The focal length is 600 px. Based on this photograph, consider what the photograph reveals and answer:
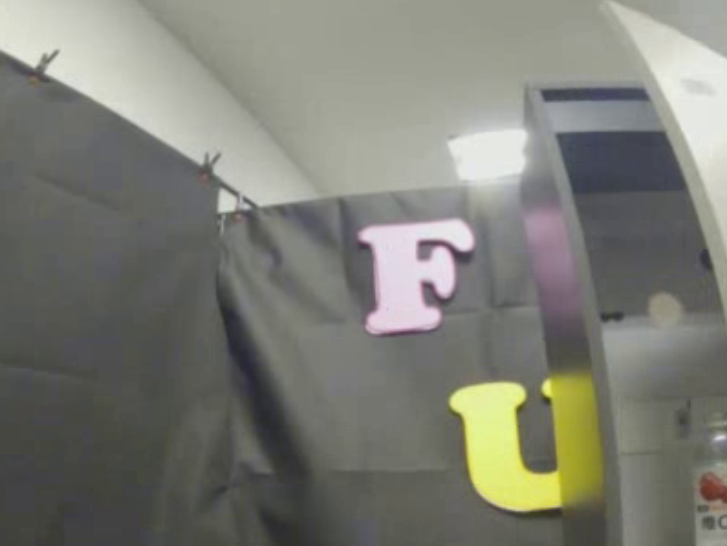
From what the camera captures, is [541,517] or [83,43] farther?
[83,43]

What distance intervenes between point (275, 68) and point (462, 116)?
1136 mm

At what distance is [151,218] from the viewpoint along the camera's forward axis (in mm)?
1300

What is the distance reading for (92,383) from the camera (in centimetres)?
93.0

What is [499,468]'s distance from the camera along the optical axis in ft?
3.716

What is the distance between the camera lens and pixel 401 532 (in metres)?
1.071

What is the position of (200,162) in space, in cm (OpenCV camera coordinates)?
(-48.5, -40.3, 172.7)

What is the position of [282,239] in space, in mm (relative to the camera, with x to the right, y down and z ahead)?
(-215, -109, 1580)

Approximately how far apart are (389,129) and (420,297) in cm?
234.0

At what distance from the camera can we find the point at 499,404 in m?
1.226

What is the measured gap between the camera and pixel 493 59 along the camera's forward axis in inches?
114.54

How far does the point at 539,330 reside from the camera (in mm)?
1336

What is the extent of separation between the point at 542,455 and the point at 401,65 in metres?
2.510

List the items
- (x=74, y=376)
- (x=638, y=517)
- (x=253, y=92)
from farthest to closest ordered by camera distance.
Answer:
(x=253, y=92) > (x=74, y=376) > (x=638, y=517)

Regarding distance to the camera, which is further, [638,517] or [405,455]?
[405,455]

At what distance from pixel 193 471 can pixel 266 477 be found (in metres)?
0.177

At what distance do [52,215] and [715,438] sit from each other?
3.619ft

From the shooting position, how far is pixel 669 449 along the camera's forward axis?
74.0 centimetres

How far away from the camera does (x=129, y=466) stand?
93.0 cm

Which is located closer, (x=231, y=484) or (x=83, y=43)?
(x=231, y=484)

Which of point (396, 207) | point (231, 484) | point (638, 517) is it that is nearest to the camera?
point (638, 517)

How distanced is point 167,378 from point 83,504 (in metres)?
0.399

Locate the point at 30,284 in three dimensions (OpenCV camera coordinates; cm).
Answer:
(-55.0, -0.8, 87.0)
